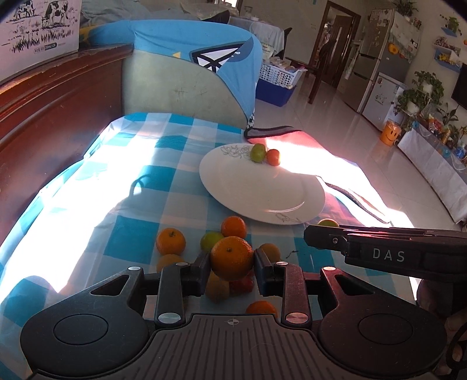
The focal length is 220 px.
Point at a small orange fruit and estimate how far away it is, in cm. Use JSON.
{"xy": [171, 242], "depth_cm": 20.9}
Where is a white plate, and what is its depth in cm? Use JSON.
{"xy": [266, 193], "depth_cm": 32.2}
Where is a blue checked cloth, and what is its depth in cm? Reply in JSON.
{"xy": [95, 223], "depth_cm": 22.6}
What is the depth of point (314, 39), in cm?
339.3
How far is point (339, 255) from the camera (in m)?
0.268
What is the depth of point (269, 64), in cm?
150.9
